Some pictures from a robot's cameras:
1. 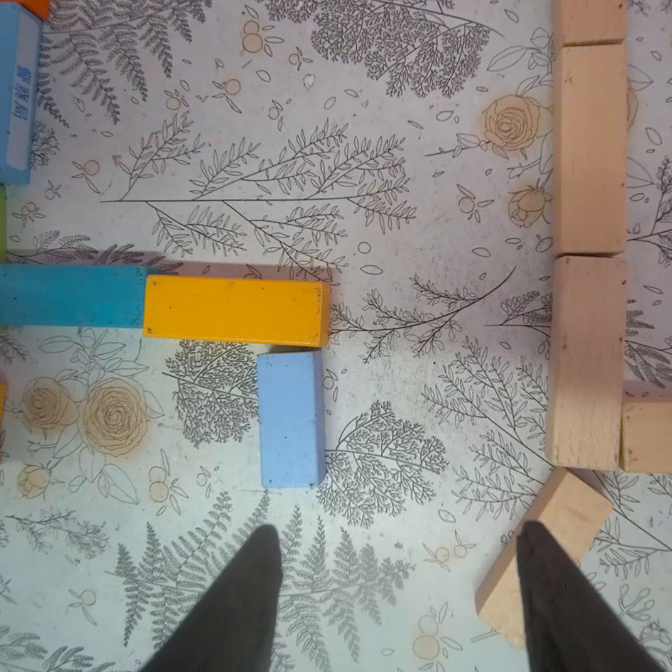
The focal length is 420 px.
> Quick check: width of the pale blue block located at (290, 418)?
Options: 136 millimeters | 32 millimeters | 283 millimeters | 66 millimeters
32 millimeters
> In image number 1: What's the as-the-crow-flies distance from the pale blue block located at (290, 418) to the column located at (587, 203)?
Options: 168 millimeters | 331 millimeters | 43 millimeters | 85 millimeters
168 millimeters
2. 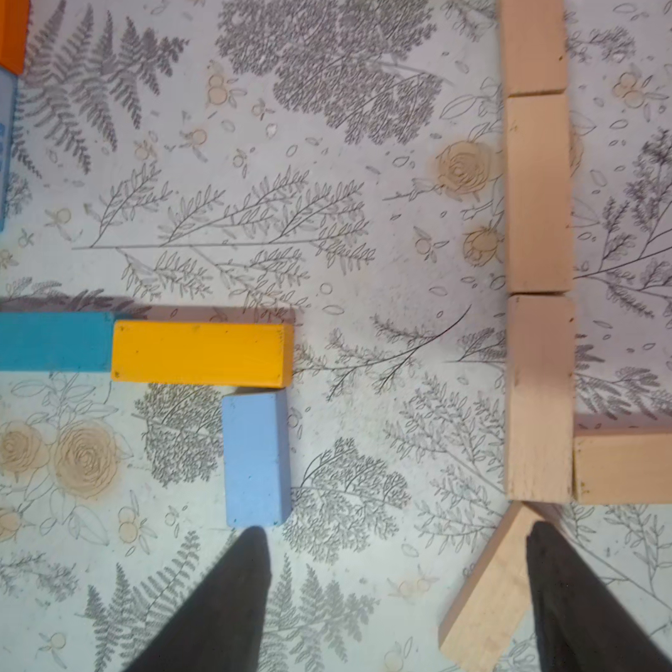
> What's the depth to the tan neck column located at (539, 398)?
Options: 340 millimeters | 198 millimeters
198 millimeters
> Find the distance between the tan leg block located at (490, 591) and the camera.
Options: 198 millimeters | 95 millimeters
198 millimeters
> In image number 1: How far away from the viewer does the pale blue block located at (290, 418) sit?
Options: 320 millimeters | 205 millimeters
205 millimeters
